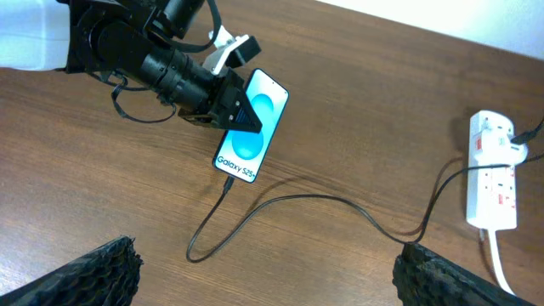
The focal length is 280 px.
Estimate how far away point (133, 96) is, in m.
0.487
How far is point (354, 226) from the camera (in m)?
0.424
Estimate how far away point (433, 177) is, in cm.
46.2
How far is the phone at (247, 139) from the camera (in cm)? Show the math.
True size ≈ 16.1 cm
Edge pixels: (231, 175), (274, 80)
Size in pixels = √((274 − 231)² + (175 − 80)²) = 104 px
Depth = focal length × true size / size in pixels = 280 × 16.1 / 104 = 43.3 cm
